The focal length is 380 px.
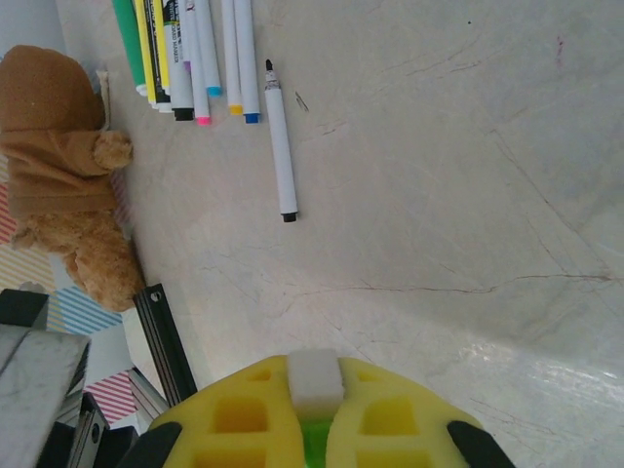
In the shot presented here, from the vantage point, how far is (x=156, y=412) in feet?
1.907

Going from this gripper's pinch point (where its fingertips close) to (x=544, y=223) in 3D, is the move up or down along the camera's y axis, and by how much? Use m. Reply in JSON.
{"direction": "up", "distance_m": 0.039}

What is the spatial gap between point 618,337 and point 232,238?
22.9cm

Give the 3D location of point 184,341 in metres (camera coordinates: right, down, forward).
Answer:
(-0.133, 0.116, 0.415)

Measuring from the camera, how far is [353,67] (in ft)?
0.559

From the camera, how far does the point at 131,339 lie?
0.606 meters

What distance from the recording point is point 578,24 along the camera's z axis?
108 mm

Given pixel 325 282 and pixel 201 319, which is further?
pixel 201 319

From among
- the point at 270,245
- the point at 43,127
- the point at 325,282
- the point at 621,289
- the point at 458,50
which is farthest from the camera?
the point at 43,127

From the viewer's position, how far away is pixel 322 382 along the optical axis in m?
0.075

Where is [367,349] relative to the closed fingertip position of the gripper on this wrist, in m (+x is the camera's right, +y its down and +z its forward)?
(0.030, 0.025, 0.110)

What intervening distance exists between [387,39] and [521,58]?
0.179 feet

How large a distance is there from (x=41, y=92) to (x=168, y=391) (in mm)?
349

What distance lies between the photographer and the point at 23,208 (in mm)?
393

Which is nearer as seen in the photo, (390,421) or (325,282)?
(390,421)

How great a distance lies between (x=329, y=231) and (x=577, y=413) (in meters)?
0.128

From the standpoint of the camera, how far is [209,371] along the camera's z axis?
0.381 metres

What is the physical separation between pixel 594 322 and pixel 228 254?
233 millimetres

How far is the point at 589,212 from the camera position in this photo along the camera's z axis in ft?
0.380

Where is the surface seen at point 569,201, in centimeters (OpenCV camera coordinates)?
(8.2, -1.1, 11.9)

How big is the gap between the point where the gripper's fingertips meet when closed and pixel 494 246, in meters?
0.088

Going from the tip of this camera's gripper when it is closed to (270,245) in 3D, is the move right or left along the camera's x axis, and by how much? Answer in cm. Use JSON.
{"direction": "left", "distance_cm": 2.6}

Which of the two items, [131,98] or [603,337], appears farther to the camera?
[131,98]

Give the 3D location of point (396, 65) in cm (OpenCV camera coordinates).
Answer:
(3.6, -6.9, 15.4)

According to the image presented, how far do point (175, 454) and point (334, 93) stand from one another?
164mm

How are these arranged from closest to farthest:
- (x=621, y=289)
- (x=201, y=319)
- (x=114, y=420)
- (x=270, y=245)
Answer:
(x=621, y=289)
(x=270, y=245)
(x=201, y=319)
(x=114, y=420)

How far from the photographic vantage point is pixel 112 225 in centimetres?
44.6
